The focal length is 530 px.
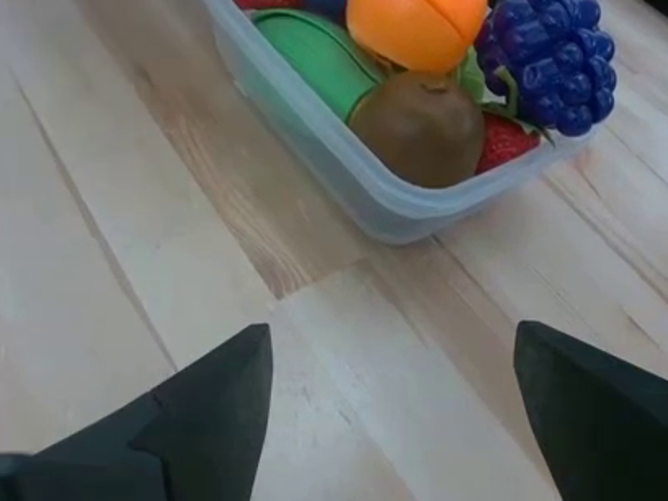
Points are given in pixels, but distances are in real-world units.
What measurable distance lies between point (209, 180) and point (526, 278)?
0.147m

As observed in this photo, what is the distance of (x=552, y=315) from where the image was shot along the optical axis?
8.90 inches

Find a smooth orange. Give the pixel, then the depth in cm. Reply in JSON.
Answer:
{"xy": [417, 7], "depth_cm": 18.7}

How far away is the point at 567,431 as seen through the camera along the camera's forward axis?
0.277ft

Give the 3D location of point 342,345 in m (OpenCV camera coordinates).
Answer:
(0.003, 0.036, 0.200)

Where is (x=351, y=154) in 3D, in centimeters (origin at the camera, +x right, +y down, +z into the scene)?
(0.6, -3.4, 18.7)

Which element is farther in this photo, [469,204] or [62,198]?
[62,198]

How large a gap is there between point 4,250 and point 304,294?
11.2 centimetres

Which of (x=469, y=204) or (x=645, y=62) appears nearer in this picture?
(x=469, y=204)

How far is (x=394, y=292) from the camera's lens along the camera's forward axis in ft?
0.714

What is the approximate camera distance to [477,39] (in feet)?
0.701

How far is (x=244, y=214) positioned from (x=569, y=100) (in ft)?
0.449

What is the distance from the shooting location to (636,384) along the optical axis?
74mm

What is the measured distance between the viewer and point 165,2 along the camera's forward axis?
11.89 inches

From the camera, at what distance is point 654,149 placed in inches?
12.16

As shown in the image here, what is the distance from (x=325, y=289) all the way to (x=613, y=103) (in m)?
0.133

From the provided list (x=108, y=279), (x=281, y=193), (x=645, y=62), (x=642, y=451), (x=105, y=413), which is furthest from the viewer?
(x=645, y=62)

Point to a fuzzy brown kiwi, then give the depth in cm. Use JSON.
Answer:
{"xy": [415, 128], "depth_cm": 18.4}

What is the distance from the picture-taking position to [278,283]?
210 mm
